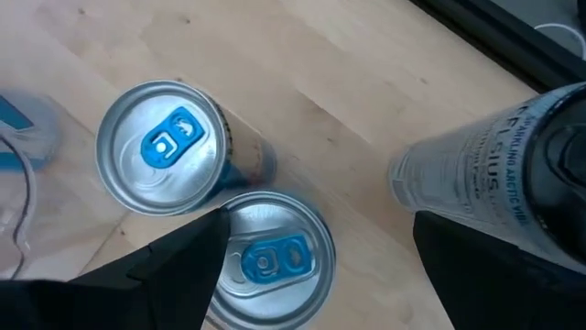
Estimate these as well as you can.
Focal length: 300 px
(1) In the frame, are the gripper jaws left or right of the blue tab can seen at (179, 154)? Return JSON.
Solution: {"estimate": "right"}
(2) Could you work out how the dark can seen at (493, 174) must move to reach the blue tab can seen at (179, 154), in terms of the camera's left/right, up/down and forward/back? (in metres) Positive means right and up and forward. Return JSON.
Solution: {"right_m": -0.105, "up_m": 0.007, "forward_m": 0.018}
